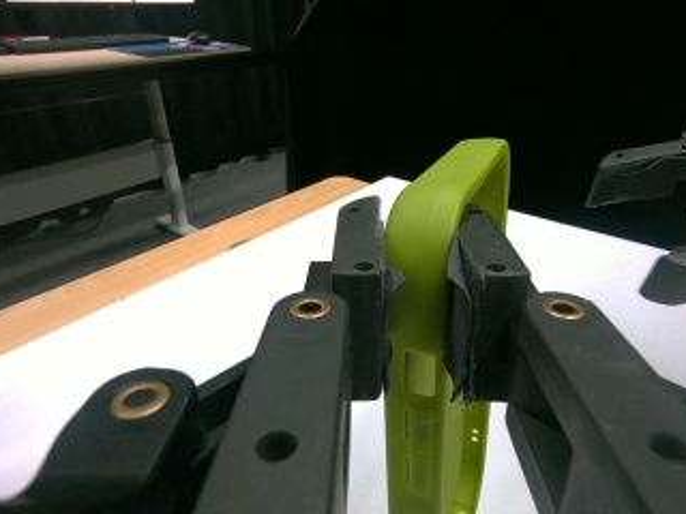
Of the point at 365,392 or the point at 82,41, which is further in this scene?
the point at 82,41

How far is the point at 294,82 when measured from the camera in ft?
4.85

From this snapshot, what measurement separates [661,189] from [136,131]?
86.33 inches

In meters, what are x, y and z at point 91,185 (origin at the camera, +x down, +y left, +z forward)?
(-0.254, 0.885, 1.710)

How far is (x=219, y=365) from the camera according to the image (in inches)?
13.64

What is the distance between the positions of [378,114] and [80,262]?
1217mm

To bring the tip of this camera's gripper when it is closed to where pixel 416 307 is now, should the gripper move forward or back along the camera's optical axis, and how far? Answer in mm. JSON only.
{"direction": "back", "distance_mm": 20}

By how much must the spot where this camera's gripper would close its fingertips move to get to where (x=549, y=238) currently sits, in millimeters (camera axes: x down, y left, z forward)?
(-23, -216, 400)

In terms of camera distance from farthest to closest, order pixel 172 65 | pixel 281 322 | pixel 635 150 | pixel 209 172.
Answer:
pixel 209 172, pixel 172 65, pixel 635 150, pixel 281 322

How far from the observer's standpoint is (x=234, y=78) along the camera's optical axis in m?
2.41

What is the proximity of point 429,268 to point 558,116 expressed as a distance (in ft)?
3.85

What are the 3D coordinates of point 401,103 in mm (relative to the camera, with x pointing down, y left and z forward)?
(-482, -187, 1453)

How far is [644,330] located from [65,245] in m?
2.03

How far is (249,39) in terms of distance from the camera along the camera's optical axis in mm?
2363

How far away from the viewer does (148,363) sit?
350 mm

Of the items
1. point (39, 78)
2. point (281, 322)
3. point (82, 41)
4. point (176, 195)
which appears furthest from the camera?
point (176, 195)

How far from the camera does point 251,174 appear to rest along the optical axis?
8.260 feet

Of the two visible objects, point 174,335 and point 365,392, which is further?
point 174,335

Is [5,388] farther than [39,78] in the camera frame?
No

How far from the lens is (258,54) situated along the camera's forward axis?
4.375 ft

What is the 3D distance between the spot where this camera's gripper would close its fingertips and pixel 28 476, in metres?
0.28

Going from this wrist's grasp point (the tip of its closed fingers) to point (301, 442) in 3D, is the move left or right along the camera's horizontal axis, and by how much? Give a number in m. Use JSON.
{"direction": "left", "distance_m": 0.023}

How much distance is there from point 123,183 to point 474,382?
192.1 cm

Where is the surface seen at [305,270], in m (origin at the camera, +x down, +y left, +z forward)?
(0.014, 0.036, 0.459)

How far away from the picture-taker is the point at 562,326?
6.4 centimetres

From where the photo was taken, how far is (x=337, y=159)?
1602 millimetres

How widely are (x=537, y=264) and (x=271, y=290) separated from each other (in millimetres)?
266
